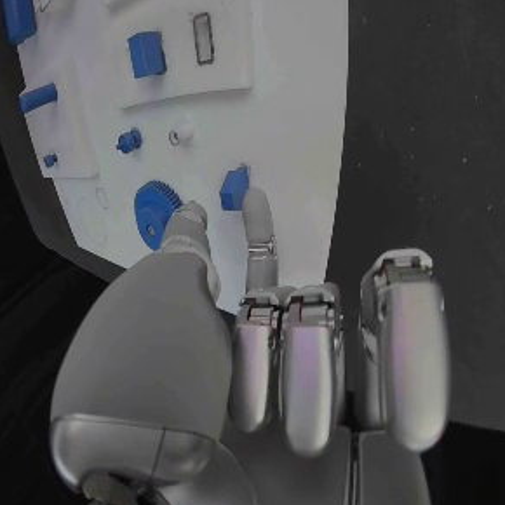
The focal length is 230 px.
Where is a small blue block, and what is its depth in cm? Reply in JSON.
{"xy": [147, 46], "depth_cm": 10.8}
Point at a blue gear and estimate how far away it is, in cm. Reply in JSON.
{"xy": [155, 202], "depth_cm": 17.8}
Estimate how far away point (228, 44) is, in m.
0.105
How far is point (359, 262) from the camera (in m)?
0.140
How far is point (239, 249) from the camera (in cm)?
17.7
